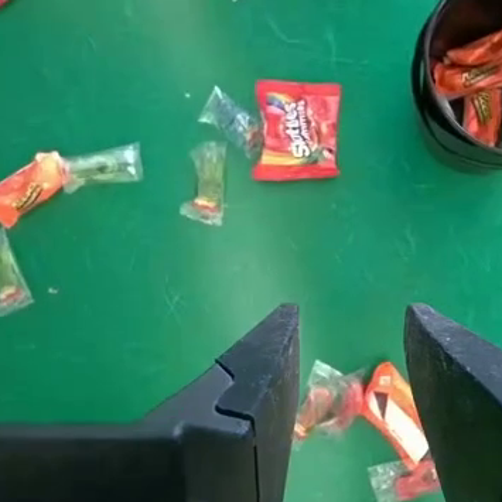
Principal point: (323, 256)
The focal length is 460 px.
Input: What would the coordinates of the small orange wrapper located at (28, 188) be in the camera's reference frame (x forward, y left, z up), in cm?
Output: (41.8, 26.5, 5.7)
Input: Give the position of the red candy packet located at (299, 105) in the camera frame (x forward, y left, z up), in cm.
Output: (42.6, 1.8, 13.5)
